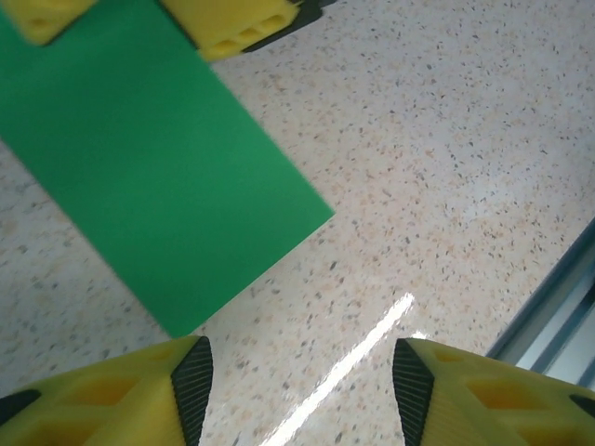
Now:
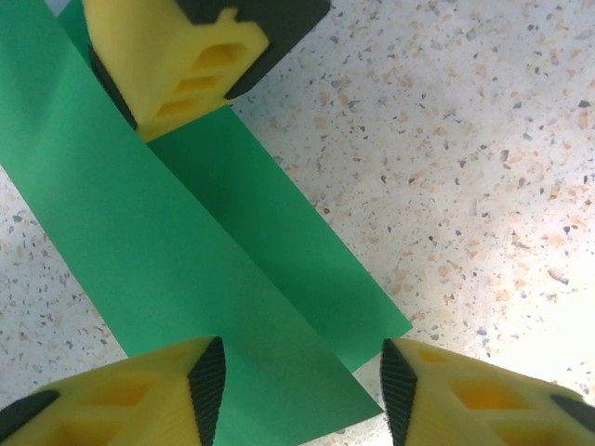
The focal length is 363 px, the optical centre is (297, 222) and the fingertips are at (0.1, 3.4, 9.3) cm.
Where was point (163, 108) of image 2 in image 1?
[221, 42]
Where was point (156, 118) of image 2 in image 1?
[211, 48]
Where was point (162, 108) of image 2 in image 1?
[221, 42]
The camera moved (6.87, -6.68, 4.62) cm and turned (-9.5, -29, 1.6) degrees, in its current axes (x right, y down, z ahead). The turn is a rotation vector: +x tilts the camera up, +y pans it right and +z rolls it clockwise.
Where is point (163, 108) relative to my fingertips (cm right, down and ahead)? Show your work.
Match in image 1: (221, 42)
Lens distortion: small
With the camera's turn undone = (221, 42) rotated by (9.5, 29, -1.6) degrees = (405, -47)
Disparity in x = 405 - 163 = 242 px
Pixels from centre = 405 - 297 = 108 px
Depth = (focal length * move right - pixels from centre * move ahead) / disparity = (363 * 6.87 - 108 * 4.62) / 242 = (2493.81 - 498.96) / 242 = 1994.85 / 242 = 8.2 cm
Right of the camera = (x - centre x) * depth / focal length = (163 - 297) * 8.2 / 363 = -3.0 cm
Down from the camera = (y - centre y) * depth / focal length = (108 - 222) * 8.2 / 363 = -2.6 cm
From the fingertips = (right, down, depth) - fingertips = (-3.0, -2.6, 8.2) - (0.1, 3.4, 9.3) = (-3.1, -6.0, -1.1) cm
Between the fingers? no
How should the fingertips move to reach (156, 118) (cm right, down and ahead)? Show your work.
Match in image 1: (211, 48)
Lens distortion: small
With the camera's turn undone = (211, 48) rotated by (9.5, 29, -1.6) degrees = (394, -35)
Disparity in x = 394 - 156 = 238 px
Pixels from centre = 394 - 297 = 97 px
Depth = (focal length * move right - pixels from centre * move ahead) / disparity = (363 * 6.87 - 97 * 4.62) / 238 = (2493.81 - 448.14) / 238 = 2045.67 / 238 = 8.6 cm
Right of the camera = (x - centre x) * depth / focal length = (156 - 297) * 8.6 / 363 = -3.3 cm
Down from the camera = (y - centre y) * depth / focal length = (118 - 222) * 8.6 / 363 = -2.5 cm
From the fingertips = (right, down, depth) - fingertips = (-3.3, -2.5, 8.6) - (0.1, 3.4, 9.3) = (-3.4, -5.9, -0.7) cm
Between the fingers? no
